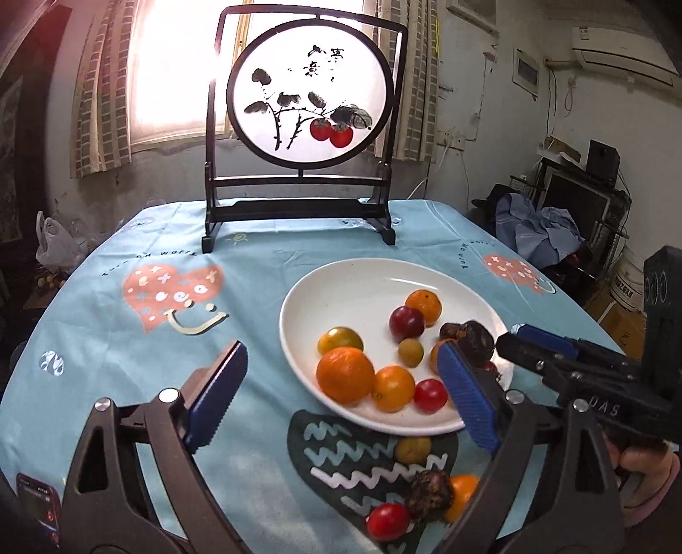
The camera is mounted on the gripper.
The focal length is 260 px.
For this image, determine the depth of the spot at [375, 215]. Around 54 centimetres
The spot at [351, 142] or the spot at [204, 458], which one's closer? The spot at [204, 458]
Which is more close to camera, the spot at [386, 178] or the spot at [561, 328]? The spot at [561, 328]
